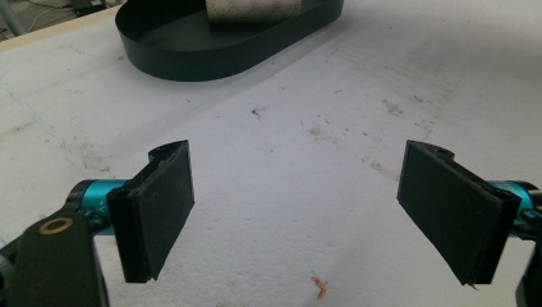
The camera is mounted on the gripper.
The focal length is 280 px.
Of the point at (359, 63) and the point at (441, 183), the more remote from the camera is the point at (359, 63).
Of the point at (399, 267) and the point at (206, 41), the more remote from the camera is the point at (206, 41).
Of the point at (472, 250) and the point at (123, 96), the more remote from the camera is the point at (123, 96).
